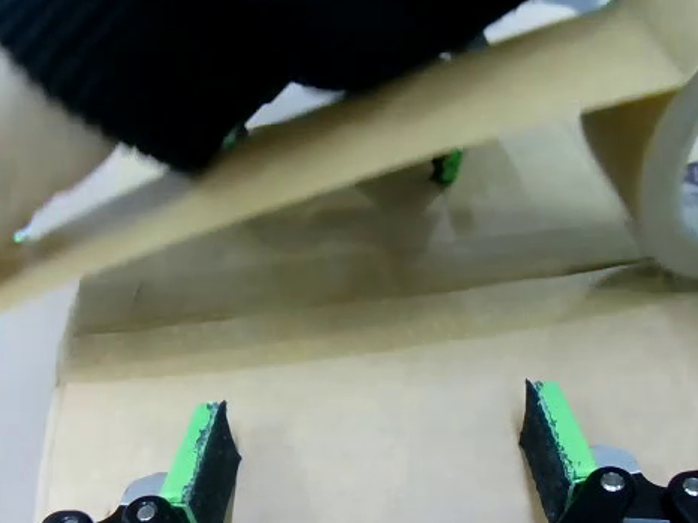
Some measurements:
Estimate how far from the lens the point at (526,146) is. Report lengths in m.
About 0.252 m.
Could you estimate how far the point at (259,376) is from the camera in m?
I'd estimate 0.160 m.
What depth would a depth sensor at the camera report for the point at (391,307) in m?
The point at (391,307) sits about 0.174 m away.
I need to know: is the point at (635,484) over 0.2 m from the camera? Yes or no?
No
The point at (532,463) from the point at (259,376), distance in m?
Best guess: 0.082 m.
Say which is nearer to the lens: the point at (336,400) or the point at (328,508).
The point at (328,508), it seems.
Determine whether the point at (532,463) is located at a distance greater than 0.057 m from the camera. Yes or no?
Yes
